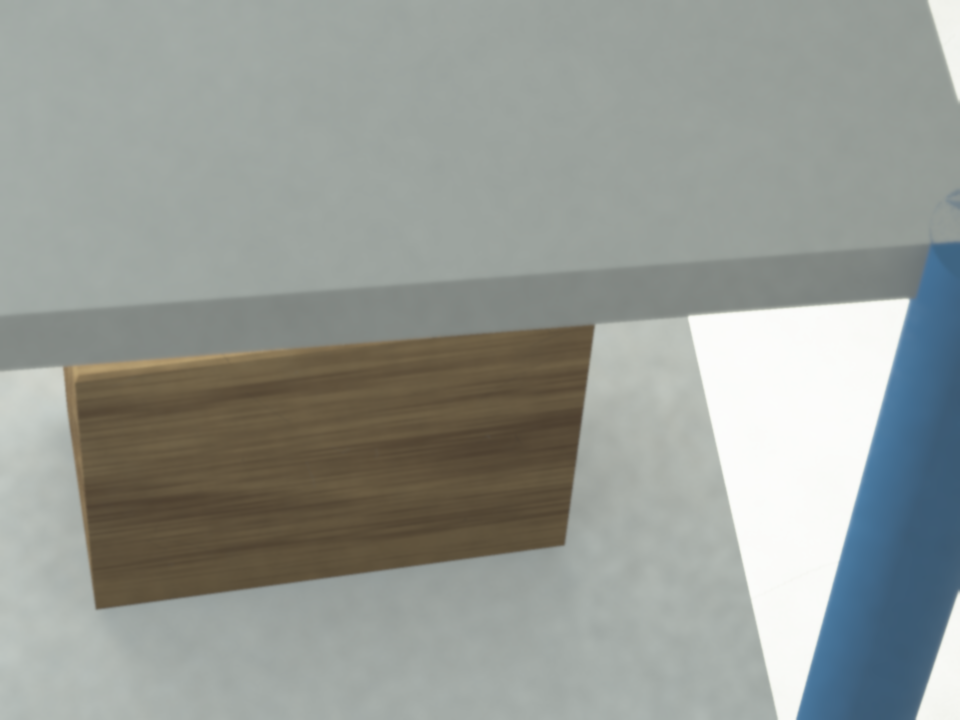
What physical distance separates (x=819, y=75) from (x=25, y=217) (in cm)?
11.0

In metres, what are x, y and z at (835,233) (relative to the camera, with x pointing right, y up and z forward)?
(0.047, 0.017, 0.404)

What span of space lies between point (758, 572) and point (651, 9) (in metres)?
0.618

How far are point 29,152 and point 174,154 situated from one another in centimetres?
1.9

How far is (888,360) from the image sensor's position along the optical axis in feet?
3.556

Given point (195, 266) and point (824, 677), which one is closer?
point (195, 266)

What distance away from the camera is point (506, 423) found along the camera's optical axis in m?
0.548

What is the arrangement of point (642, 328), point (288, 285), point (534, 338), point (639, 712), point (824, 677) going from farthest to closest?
point (642, 328) > point (639, 712) > point (534, 338) > point (824, 677) > point (288, 285)

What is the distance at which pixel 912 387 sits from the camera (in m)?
0.422

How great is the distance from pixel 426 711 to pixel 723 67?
18.3 cm

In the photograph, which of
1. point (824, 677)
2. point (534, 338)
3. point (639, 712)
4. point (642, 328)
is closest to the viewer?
point (824, 677)

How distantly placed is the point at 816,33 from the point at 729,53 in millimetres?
13

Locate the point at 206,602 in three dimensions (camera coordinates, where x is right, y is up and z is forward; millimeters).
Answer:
(-51, -46, 575)

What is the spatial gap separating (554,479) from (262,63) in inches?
6.63

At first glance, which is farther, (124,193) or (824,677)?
(824,677)

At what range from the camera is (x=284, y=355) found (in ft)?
1.703

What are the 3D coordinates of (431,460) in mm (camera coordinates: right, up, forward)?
(-9, -18, 553)

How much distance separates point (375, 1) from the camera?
42.4 cm

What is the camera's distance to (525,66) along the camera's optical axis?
1.372ft

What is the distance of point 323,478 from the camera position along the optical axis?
1.808ft

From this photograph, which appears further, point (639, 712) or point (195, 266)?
point (639, 712)

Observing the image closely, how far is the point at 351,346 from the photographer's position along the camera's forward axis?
521 millimetres

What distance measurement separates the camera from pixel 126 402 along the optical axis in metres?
0.521
